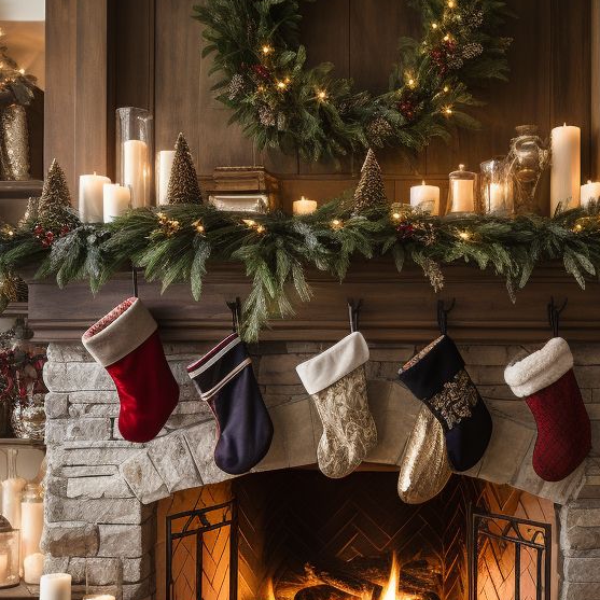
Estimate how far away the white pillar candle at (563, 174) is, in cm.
270.9
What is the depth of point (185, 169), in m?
2.531
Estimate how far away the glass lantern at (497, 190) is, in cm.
268.4
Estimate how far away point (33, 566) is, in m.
2.975
